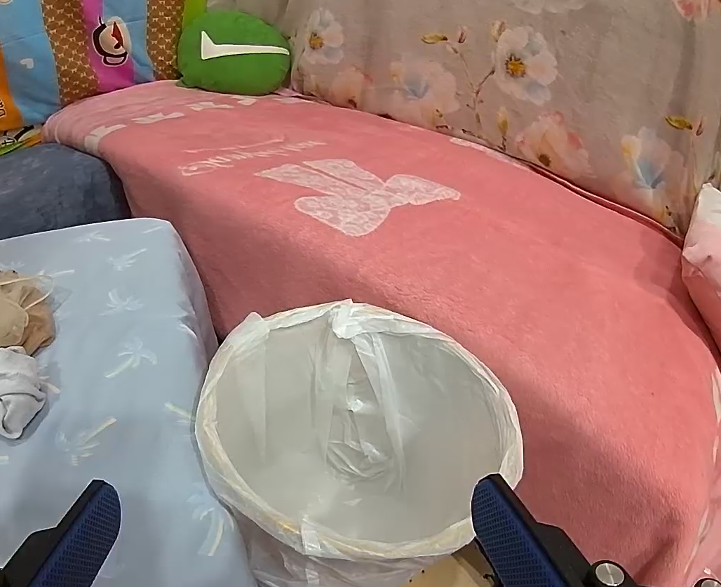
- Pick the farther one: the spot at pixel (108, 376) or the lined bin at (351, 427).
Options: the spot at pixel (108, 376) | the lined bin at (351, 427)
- the lined bin at (351, 427)
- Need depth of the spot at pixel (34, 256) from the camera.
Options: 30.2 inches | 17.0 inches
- 17.0 inches
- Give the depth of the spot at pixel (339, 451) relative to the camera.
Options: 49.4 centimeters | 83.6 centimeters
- 49.4 centimeters
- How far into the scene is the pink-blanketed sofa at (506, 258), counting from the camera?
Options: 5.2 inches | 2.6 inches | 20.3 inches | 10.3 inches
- 20.3 inches
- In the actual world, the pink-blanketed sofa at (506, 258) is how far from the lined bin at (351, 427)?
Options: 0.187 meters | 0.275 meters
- 0.275 meters
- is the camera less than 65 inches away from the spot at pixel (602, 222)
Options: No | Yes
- Yes
